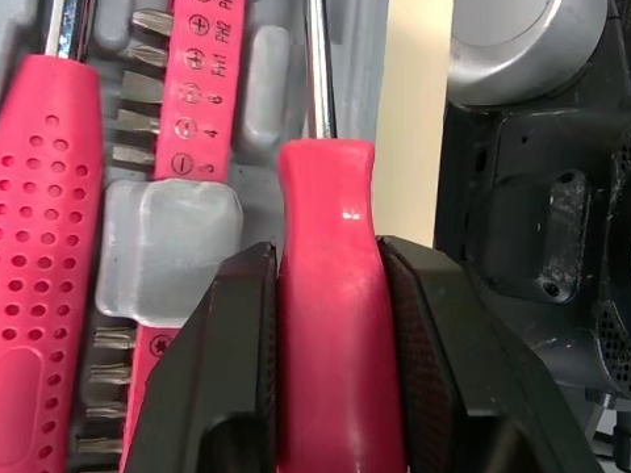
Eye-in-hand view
Which is the closer of the two, point 270,38 or point 387,392? point 387,392
Point 28,296 or point 577,285: which one is nearer the camera? point 28,296
Give the 3D distance separating point 387,392 and point 203,109. 6.9 cm
